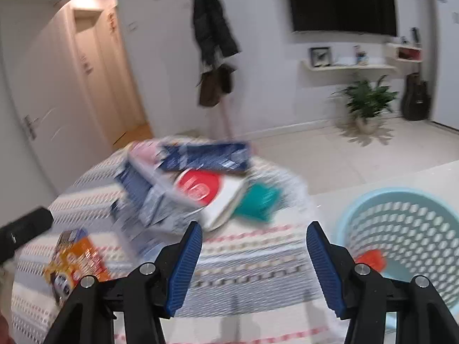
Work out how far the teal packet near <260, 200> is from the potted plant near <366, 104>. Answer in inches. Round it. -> It comes to 65 inches.
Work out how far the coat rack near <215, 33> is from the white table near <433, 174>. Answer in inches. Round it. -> It comes to 53 inches.
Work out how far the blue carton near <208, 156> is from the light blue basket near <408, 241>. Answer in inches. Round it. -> It comes to 17 inches.
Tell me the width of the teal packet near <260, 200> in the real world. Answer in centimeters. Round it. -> Best guess: 4 centimeters.
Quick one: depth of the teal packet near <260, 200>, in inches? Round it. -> That's 10 inches.
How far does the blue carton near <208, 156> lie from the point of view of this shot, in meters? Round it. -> I'd estimate 0.28 meters.
